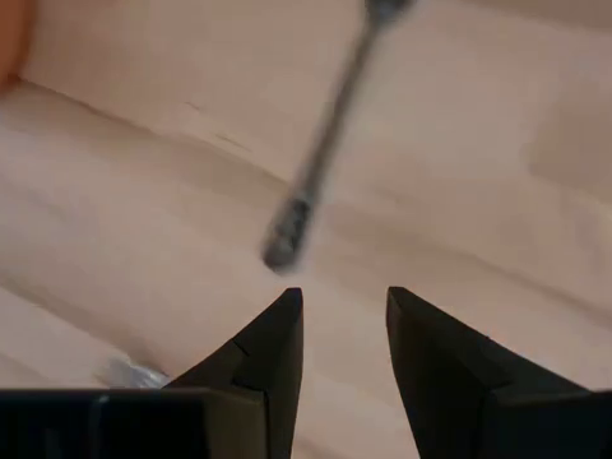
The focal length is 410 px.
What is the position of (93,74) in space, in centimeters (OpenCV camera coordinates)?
(-13.0, -9.5, 25.1)

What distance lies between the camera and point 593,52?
7.14 inches

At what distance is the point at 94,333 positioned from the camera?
0.887 ft

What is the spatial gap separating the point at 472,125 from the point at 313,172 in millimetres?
83

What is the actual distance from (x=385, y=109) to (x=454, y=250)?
0.08 m

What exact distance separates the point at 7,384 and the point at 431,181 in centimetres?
32.3

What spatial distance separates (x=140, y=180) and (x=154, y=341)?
100 millimetres

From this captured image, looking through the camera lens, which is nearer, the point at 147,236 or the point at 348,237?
the point at 348,237

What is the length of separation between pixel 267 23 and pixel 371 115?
0.249 feet

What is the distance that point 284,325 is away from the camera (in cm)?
8.0

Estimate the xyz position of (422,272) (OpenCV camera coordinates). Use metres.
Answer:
(0.060, 0.022, 0.211)

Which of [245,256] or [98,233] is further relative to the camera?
[98,233]

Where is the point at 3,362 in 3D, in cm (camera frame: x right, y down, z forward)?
(-21.7, 9.6, 29.5)

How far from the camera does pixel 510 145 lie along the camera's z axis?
0.637 ft

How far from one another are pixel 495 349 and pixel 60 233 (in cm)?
27.8

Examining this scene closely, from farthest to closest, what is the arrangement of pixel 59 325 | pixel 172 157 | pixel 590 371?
pixel 59 325
pixel 172 157
pixel 590 371

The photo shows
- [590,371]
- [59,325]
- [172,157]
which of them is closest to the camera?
[590,371]

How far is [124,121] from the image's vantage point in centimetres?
24.9

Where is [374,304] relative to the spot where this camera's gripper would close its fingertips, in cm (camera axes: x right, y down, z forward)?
(2.4, 2.1, 11.0)

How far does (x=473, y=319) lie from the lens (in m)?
0.21

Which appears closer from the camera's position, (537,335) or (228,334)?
(537,335)

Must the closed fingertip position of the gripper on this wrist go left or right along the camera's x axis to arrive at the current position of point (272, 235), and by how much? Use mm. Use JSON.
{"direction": "left", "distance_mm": 31}

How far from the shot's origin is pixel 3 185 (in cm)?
27.8

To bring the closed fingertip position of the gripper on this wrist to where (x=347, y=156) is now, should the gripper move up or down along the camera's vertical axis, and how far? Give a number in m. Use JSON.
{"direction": "up", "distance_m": 0.057}

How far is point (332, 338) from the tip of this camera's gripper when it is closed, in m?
0.13

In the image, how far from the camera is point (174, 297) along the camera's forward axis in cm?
25.2

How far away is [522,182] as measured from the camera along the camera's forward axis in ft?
0.64
